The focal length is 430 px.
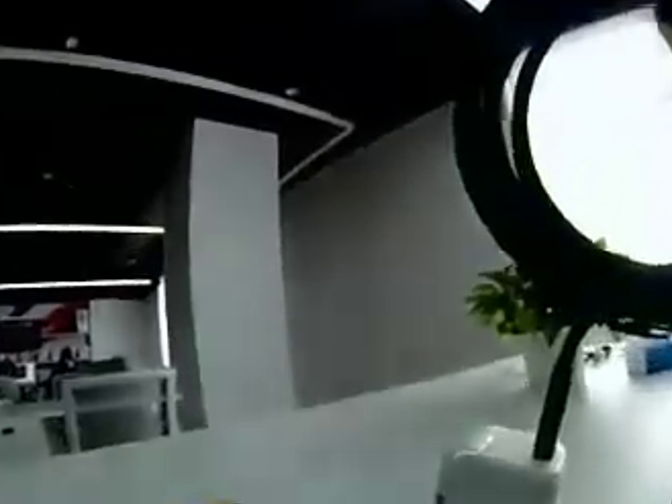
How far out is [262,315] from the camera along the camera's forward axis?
113.82 inches

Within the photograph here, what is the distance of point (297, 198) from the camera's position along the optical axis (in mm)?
4069

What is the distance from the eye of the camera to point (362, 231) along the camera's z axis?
3.35m

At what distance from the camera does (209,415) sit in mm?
2492

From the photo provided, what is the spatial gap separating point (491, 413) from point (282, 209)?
3723mm

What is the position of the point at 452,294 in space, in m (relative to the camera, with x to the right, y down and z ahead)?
(0.737, 0.271, 2.669)

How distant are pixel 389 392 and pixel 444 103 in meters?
2.27

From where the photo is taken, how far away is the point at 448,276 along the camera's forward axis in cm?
270.2

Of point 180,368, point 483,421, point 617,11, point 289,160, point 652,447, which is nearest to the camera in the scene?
point 617,11

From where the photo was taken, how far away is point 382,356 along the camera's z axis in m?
3.10

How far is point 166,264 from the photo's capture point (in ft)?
10.03

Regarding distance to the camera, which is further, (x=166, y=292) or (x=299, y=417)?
(x=166, y=292)

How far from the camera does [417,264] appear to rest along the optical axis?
2907 mm

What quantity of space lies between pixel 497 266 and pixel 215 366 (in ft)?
6.06

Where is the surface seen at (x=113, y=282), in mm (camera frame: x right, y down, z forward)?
(-2945, 287, 5121)

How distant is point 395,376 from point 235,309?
122.3 centimetres

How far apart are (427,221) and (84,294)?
4.38m

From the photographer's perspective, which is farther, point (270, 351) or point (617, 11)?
point (270, 351)

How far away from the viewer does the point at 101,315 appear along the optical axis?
4826 millimetres

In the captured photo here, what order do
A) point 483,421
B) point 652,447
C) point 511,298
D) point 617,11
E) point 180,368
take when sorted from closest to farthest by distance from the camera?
point 617,11
point 652,447
point 483,421
point 511,298
point 180,368

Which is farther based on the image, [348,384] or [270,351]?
[348,384]

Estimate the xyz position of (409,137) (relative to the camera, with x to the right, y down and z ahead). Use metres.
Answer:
(0.503, -0.839, 3.060)

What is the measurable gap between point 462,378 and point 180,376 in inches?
85.81
